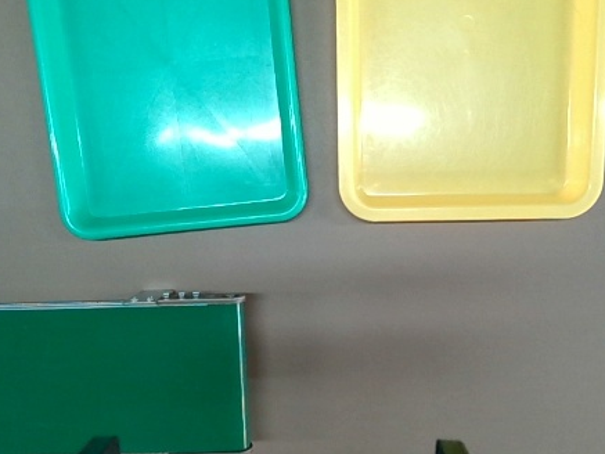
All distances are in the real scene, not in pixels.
Operator: Say how far the spot at (11, 64) is from the spot at (353, 319). No need to be exact.
Robot: ~44 cm.
Operator: I need the actual distance from the spot at (565, 295) to the spot at (159, 68), not the on-screen one. No need to be exact.
Robot: ~49 cm.
Operator: From the camera, how far is the spot at (159, 68)? No need to be exact.
Robot: ~56 cm.
Operator: What distance is the spot at (208, 244) from the camera at? No need to be exact.
Robot: ~57 cm.
Operator: The spot at (353, 319) is less than 40 cm from camera, true? Reply YES or NO.
Robot: NO.
Operator: Where along the depth axis is the spot at (565, 295), counting from the camera? No need to be exact.
Robot: ~56 cm.
Operator: depth of the spot at (308, 205)
No need to be exact.
Robot: ~57 cm.
